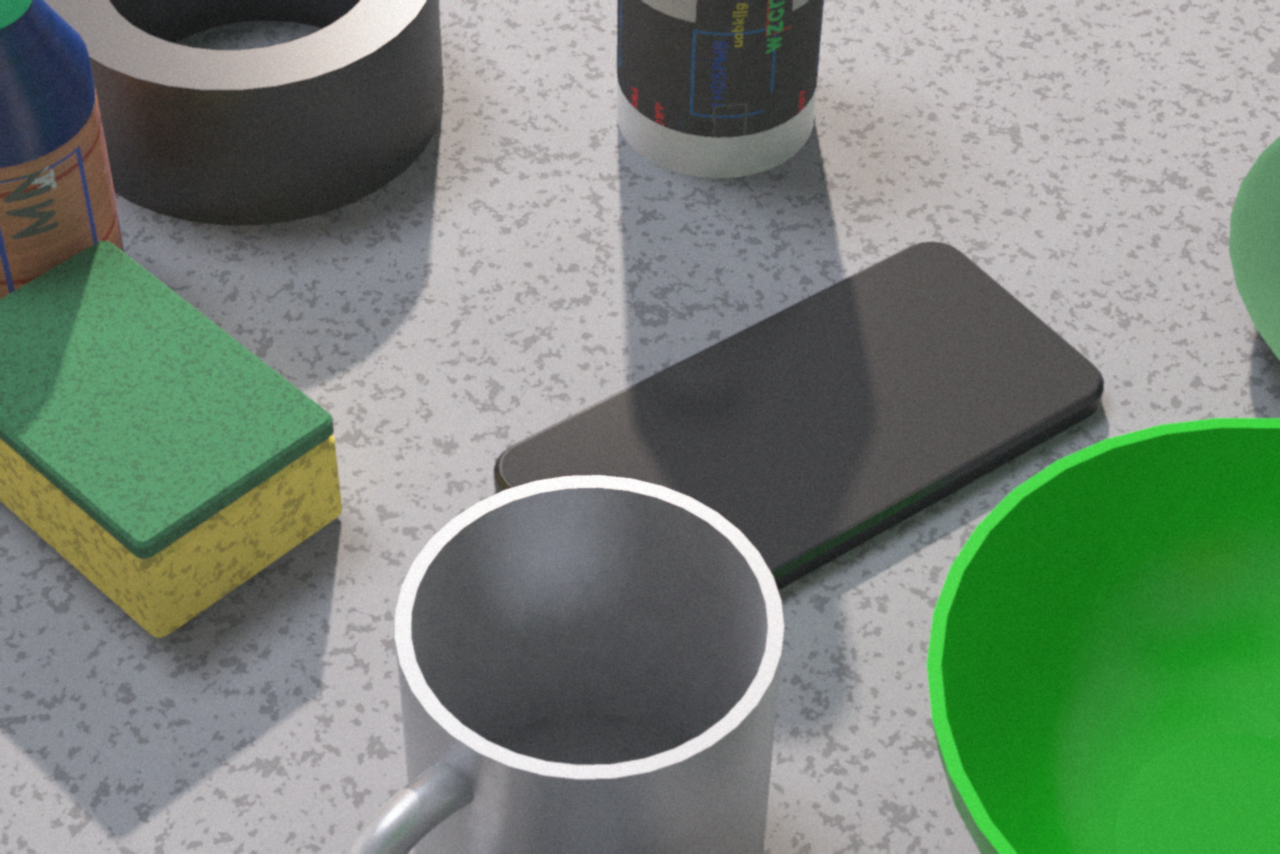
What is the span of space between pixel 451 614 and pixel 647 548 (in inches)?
1.72

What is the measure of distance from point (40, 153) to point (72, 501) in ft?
0.294

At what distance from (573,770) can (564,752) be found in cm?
9.9

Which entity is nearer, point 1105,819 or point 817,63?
point 1105,819

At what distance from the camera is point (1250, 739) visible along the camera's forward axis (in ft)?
1.898

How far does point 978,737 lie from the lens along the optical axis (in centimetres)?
54.5

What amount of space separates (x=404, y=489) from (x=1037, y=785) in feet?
0.580

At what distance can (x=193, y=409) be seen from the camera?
60.2cm

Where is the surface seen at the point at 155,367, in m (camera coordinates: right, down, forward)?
(-0.117, -0.014, 0.611)

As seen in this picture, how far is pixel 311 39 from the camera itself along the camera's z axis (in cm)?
68.0

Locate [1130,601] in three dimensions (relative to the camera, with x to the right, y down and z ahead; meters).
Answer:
(0.113, 0.040, 0.582)

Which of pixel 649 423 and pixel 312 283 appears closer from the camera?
pixel 649 423

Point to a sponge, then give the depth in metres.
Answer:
(153,440), 0.595 metres

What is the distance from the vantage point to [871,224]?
2.310 feet

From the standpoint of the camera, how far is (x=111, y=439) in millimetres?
595

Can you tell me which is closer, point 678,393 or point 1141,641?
point 1141,641

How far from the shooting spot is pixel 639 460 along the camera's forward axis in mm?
630

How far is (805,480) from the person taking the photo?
0.626 meters
